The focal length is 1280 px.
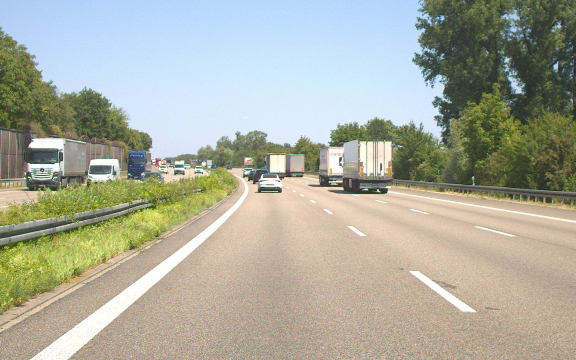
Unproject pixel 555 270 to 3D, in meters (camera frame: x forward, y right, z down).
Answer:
(20.56, 4.30, 1.44)

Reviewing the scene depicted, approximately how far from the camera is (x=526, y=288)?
56.8 feet

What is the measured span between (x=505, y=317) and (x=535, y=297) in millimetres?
2206

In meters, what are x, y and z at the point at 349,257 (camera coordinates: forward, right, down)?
(23.43, 1.13, 1.41)

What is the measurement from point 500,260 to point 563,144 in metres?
52.9

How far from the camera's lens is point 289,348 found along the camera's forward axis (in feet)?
36.8

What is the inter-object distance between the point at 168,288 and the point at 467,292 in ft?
12.9

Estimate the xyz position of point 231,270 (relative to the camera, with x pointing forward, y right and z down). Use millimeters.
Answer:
(20134, -894, 1407)

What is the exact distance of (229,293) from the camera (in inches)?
645

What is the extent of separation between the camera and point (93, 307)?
47.7 ft

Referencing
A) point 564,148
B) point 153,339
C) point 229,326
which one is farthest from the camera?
point 564,148

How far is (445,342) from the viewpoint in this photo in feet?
38.3

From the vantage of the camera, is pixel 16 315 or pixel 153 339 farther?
pixel 16 315

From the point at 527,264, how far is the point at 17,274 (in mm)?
9740

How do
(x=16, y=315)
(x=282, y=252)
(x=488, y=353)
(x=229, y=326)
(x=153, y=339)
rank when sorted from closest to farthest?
1. (x=488, y=353)
2. (x=153, y=339)
3. (x=229, y=326)
4. (x=16, y=315)
5. (x=282, y=252)

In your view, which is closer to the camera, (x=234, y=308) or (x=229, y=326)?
(x=229, y=326)

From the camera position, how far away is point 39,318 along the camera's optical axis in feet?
45.5

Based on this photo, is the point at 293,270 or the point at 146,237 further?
the point at 146,237

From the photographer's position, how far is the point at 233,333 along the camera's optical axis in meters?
12.3

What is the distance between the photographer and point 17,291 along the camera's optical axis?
14.6m

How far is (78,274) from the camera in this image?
59.5 feet

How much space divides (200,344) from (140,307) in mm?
3173

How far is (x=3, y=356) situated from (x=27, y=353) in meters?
0.21
